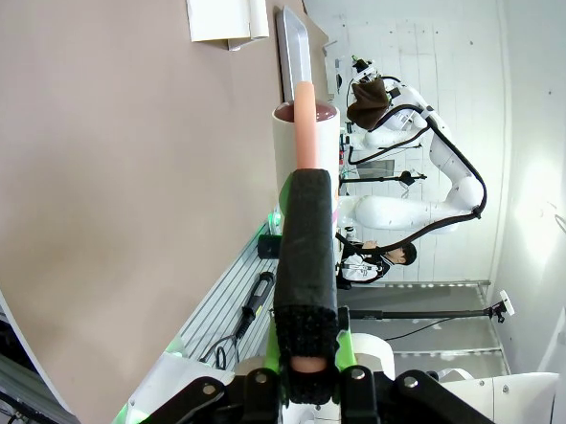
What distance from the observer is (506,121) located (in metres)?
3.157

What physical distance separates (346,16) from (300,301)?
154.79 inches

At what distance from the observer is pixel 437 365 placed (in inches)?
116.05

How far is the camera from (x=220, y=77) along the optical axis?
1.663 feet

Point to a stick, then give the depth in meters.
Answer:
[305,132], 0.166 meters

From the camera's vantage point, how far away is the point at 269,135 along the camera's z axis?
0.728 metres

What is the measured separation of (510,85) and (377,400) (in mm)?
3996

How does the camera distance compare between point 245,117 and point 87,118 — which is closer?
point 87,118

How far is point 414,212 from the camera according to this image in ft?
3.478

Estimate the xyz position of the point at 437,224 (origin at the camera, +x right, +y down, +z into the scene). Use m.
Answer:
(0.491, 0.037, 1.034)

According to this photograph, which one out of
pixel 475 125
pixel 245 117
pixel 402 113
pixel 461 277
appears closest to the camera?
pixel 245 117

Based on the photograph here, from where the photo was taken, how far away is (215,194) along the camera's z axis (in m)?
0.492

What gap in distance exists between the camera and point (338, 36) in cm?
342.9

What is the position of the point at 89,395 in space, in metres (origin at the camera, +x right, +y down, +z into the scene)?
(-0.166, 0.156, 0.236)

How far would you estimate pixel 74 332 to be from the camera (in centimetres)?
23.4

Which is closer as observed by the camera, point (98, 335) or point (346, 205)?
point (98, 335)

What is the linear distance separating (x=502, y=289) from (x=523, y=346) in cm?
88.0

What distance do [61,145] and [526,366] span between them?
3.704 m
